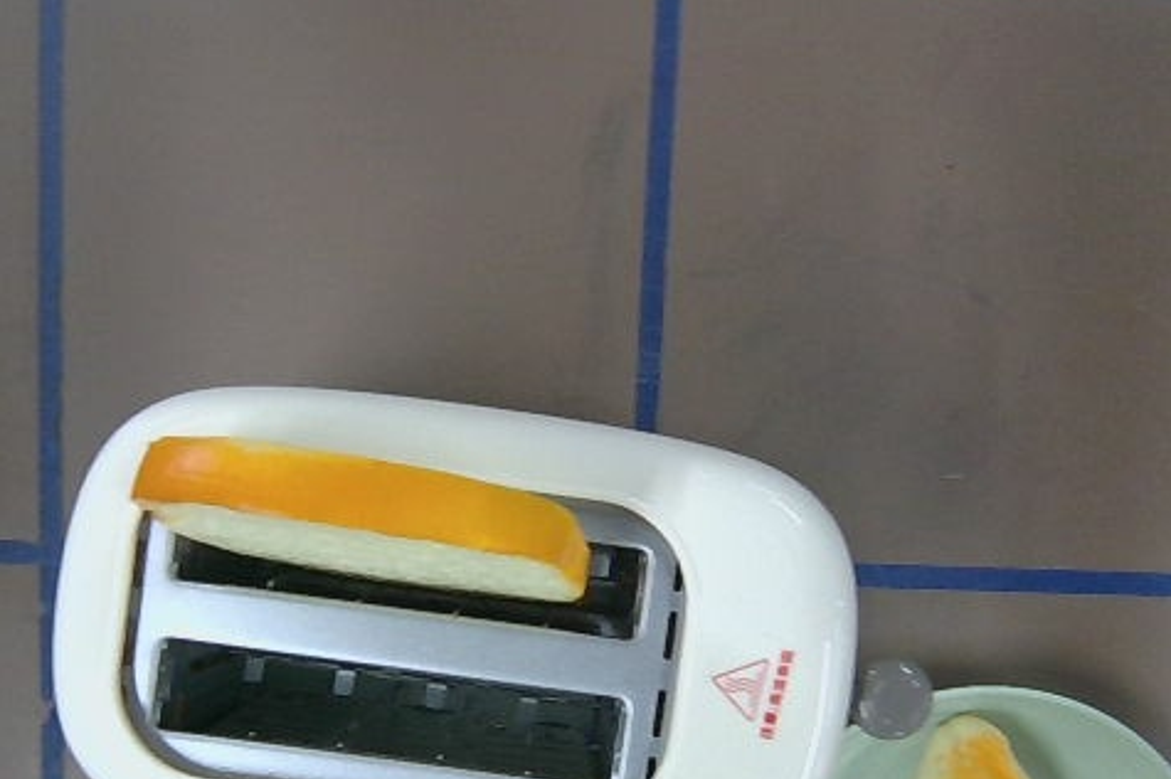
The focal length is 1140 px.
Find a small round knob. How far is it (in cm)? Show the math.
Location: (891, 698)
Edge pixels: (893, 661), (893, 738)
Span in the image = 738 - 661 = 77 px
Real span: about 2.2 cm
Distance = focal length * real span / span in the image = 1140 * 2.2 / 77 = 32.6 cm
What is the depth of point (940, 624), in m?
0.479
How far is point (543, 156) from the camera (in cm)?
45.9
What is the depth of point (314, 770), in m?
0.320
